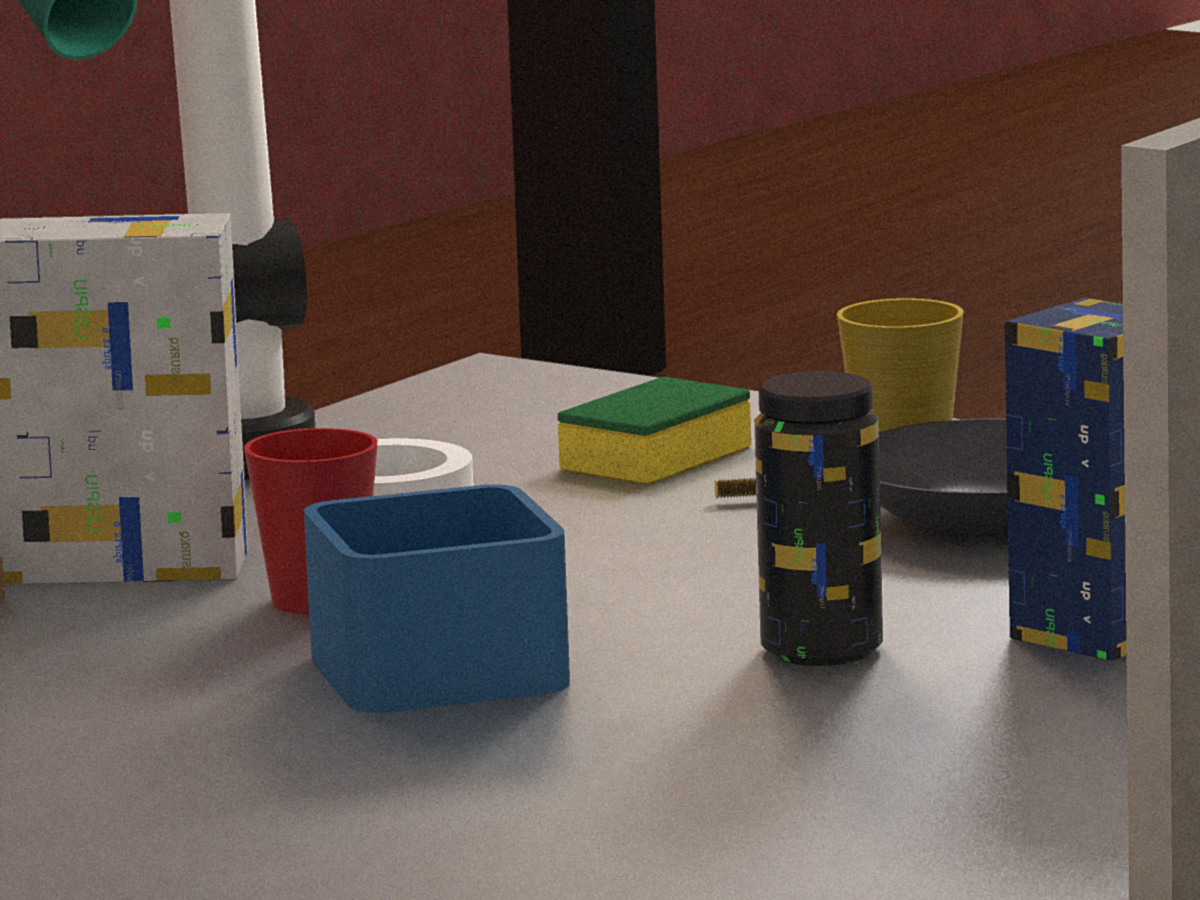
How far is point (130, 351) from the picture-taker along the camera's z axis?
124.20 inches

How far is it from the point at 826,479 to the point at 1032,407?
12.1cm

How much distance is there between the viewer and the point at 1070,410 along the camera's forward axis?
295.5cm

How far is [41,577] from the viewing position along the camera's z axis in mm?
3191

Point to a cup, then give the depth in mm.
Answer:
(904, 356), 3322 mm

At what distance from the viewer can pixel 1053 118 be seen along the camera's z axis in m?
7.55

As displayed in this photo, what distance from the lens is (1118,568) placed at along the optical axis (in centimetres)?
296.3

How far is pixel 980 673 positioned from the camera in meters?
2.96

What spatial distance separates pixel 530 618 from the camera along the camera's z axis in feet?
9.63

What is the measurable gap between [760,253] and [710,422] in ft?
11.15

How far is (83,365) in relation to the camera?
3.16m

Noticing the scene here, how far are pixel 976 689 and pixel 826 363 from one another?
3.30 meters

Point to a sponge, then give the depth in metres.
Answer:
[654,430], 3.357 metres

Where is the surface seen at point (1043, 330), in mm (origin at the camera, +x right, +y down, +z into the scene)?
(238, -64, 2956)

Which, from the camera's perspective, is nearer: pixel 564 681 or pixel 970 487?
pixel 564 681

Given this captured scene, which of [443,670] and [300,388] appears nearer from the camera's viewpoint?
[443,670]

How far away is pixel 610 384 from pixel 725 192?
11.652 feet

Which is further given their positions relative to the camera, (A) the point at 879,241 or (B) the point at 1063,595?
(A) the point at 879,241

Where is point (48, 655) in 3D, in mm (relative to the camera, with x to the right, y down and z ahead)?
(-306, 114, 3051)
